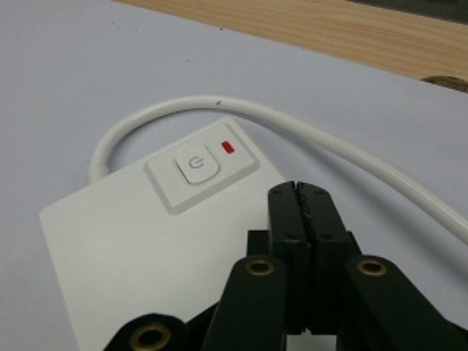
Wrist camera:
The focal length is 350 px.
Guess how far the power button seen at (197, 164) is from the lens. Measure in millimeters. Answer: In this image, the depth of the power button seen at (197, 164) is roughly 131mm.
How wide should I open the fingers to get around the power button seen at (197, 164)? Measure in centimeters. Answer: The true width of the power button seen at (197, 164) is 1.2cm.
